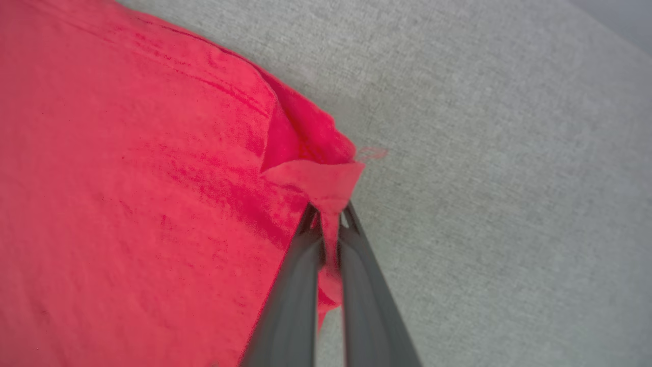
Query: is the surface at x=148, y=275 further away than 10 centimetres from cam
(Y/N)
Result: Y
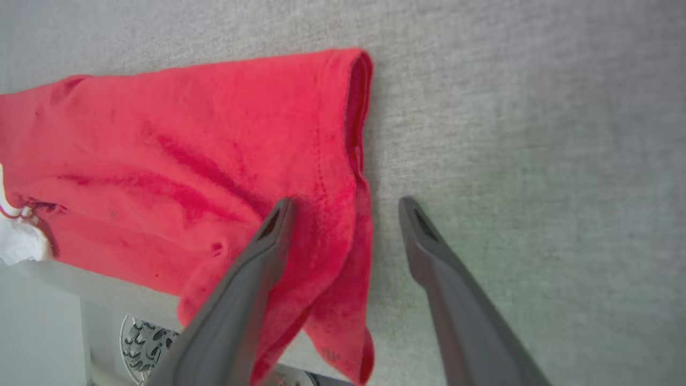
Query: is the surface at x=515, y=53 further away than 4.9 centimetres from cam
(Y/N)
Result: Y
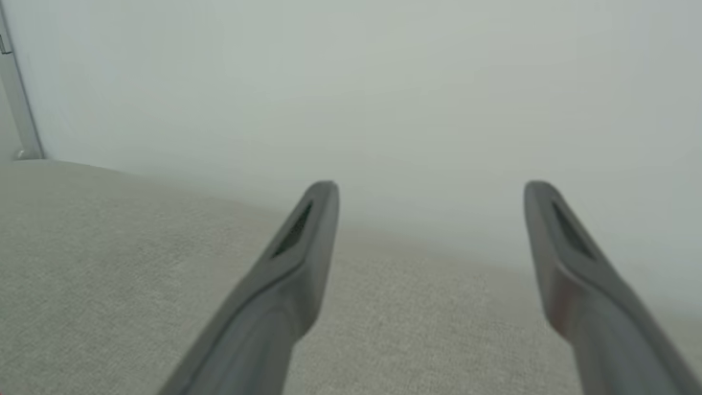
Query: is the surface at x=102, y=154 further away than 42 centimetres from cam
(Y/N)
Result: Y
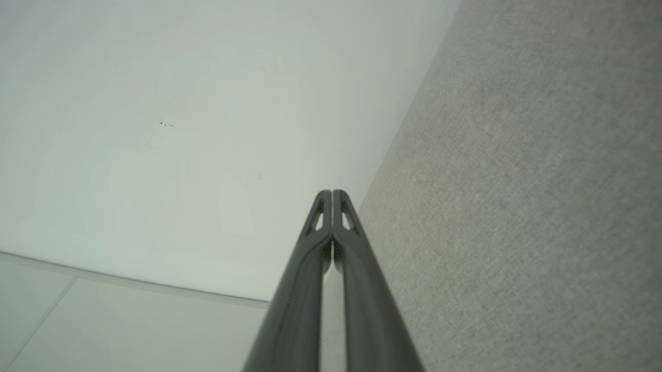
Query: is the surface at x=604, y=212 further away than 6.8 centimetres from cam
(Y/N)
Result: Y
